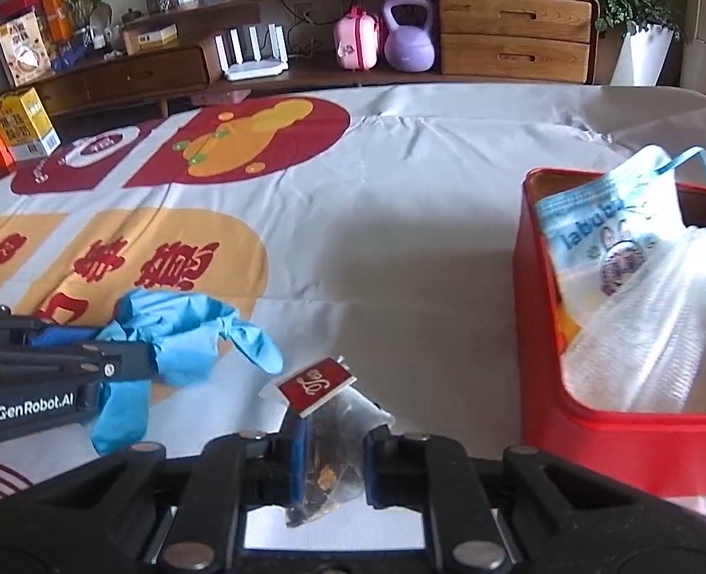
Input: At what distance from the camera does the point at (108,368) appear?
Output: 18 centimeters
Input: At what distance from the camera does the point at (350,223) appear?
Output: 36 centimeters
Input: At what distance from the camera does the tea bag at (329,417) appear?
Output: 13 centimeters
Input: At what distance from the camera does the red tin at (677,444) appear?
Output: 15 centimeters
